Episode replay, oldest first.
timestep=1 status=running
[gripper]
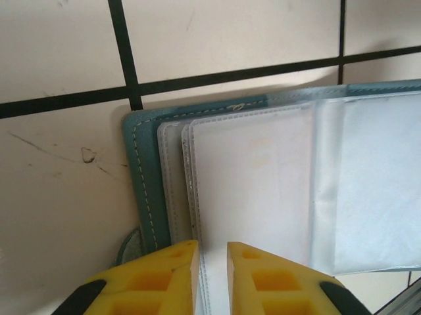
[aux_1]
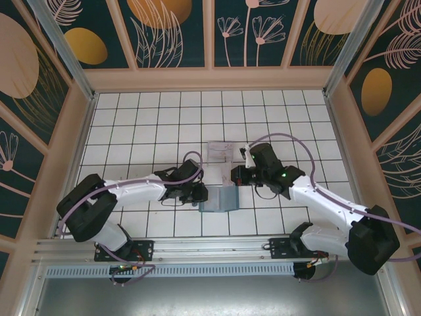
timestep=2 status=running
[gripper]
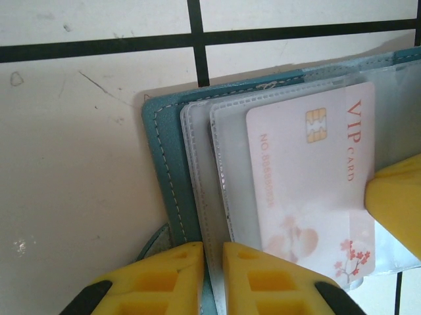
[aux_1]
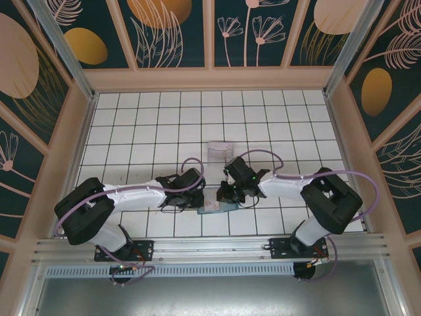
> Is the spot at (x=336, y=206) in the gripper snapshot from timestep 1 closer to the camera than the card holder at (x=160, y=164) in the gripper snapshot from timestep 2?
no
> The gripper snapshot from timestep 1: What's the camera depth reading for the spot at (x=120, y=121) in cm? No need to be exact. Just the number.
8
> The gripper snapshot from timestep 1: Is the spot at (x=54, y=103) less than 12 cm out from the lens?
yes
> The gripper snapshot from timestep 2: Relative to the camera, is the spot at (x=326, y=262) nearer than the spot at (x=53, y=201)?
no
